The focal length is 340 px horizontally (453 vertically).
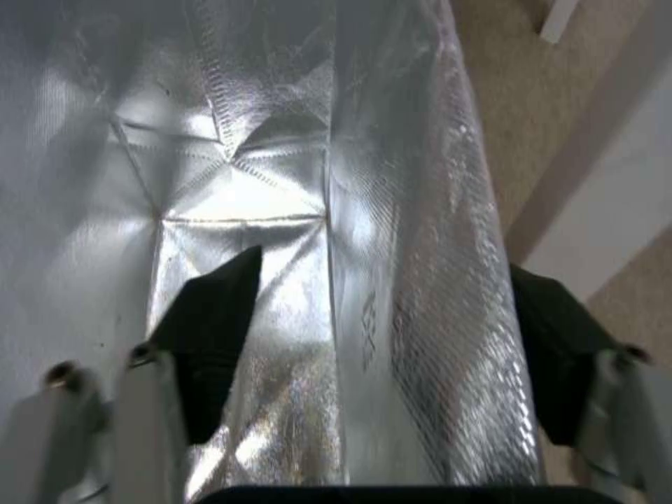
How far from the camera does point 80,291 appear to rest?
0.22m

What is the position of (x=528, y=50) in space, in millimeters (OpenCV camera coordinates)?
(305, -247, 536)

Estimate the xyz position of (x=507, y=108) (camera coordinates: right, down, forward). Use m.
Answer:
(0.241, -0.157, 0.475)

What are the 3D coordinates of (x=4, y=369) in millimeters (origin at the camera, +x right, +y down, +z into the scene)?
(-182, 46, 182)

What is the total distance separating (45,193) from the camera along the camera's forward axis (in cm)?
19.7

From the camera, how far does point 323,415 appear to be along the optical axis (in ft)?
1.02

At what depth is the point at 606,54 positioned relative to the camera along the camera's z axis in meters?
0.54

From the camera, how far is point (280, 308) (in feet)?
1.14

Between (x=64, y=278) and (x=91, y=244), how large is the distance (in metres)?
0.02

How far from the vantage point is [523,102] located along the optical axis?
0.48 m

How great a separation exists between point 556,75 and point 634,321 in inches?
11.96

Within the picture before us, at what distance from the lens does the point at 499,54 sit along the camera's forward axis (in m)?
0.53

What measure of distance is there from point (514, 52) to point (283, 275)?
458 millimetres

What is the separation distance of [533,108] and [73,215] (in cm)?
53.8

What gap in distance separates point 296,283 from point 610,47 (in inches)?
23.36

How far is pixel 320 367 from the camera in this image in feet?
1.08

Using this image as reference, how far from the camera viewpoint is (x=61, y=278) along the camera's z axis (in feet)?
0.69
